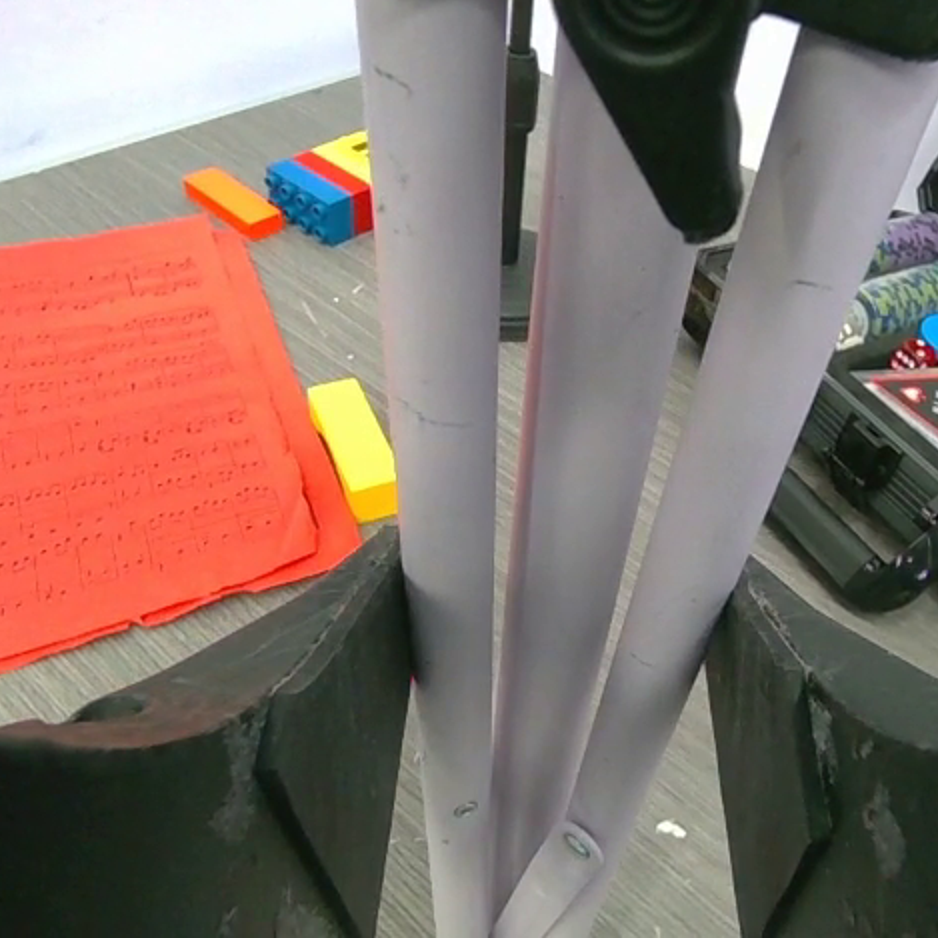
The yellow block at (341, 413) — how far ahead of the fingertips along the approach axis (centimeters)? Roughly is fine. roughly 21 centimeters
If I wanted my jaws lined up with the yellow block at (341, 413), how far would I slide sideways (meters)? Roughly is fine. 0.11 meters to the left
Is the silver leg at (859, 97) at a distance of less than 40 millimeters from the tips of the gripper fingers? no
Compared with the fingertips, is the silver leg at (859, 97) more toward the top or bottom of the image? top
